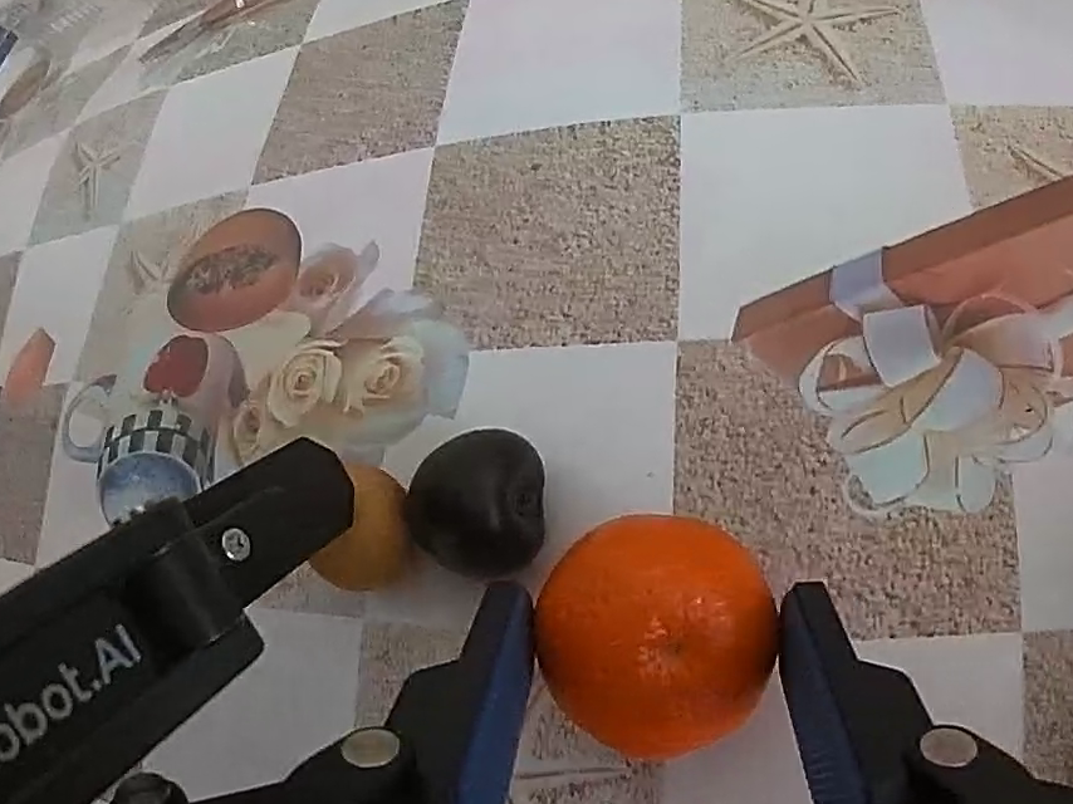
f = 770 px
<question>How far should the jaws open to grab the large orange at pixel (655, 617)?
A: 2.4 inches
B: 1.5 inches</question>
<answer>B</answer>
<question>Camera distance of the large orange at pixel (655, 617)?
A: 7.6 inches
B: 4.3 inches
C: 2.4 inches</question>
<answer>B</answer>
